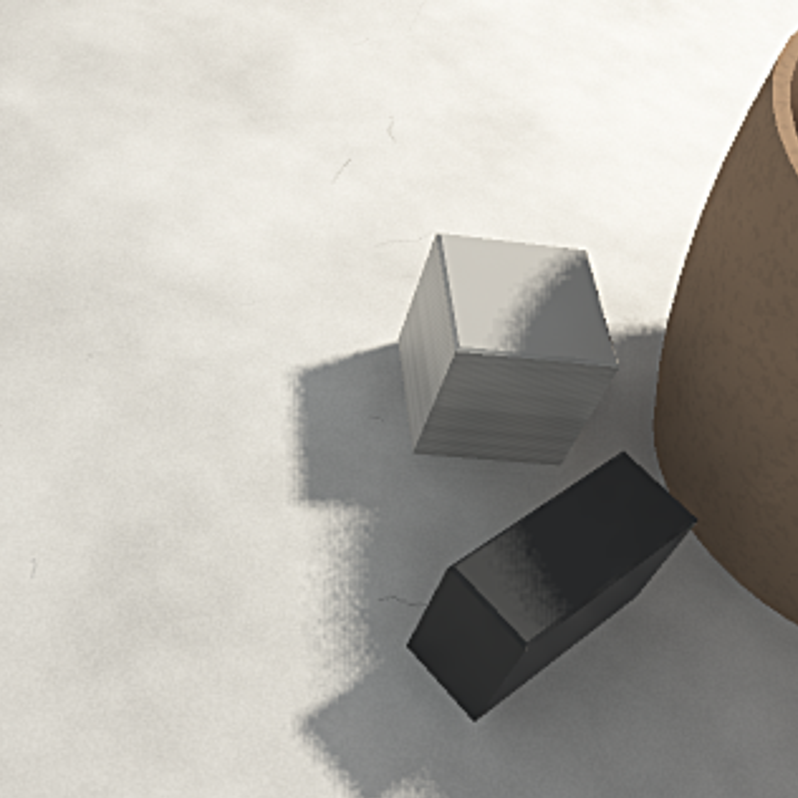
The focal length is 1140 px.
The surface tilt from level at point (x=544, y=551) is 0 deg.
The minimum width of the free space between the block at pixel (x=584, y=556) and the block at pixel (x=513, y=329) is 2 cm.
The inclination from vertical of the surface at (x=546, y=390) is 0 deg.
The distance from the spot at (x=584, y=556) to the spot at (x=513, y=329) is 6 cm.
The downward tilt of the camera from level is 46 deg.
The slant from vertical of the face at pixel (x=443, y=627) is 0 deg.
